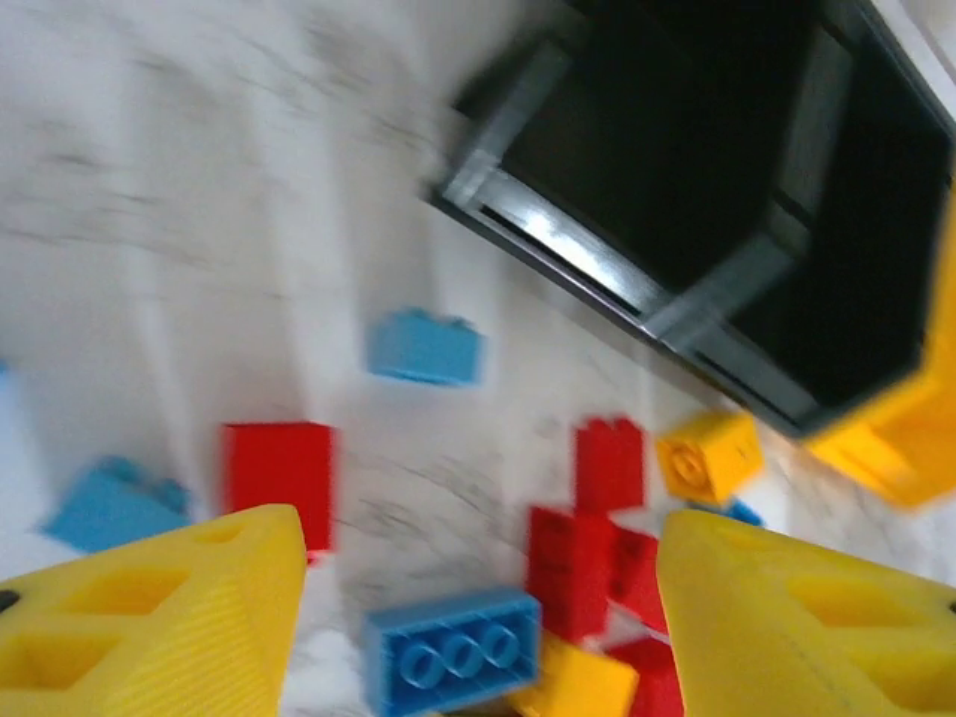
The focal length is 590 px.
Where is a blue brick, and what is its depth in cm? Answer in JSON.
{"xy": [451, 652], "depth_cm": 20.8}
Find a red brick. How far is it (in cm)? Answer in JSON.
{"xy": [280, 468], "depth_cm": 17.1}
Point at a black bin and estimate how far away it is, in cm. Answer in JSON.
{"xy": [717, 179], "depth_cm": 25.0}
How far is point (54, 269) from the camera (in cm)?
17.1
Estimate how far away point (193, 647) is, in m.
0.06
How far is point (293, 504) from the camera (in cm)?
17.3
